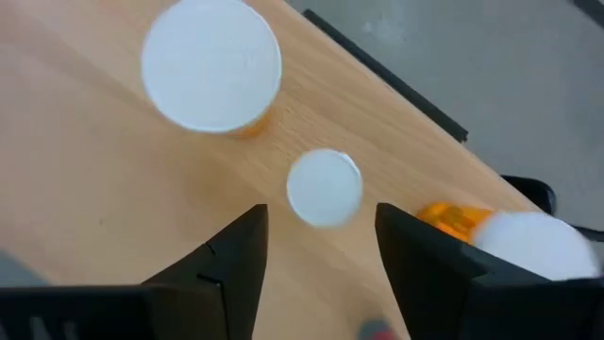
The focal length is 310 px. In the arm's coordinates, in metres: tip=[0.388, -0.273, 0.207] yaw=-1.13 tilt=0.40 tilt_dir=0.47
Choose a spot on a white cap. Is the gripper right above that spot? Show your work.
White cap: pixel (324, 178)
Spot straight below the gripper: (329, 221)
Gap right in the picture ≈ -0.002 m
Gap up in the picture ≈ 0.015 m
Picture right, in the arm's axes = (cos(yaw), sin(yaw)) = (cos(-1.13), sin(-1.13)) = (0.427, -0.904)
Picture up, in the arm's axes = (-sin(yaw), cos(yaw)) = (0.904, 0.427)
Move = gap right × picture right + gap up × picture up = -0.002 × (0.427, -0.904) + 0.015 × (0.904, 0.427) = (0.013, 0.008) m
New position = tip + move = (0.388, -0.273) + (0.013, 0.008) = (0.401, -0.265) m
Length of the move = √(0.013² + 0.008²) = 0.015 m
Lined up (within 0.02 m)? 0.015 < 0.02, so yes
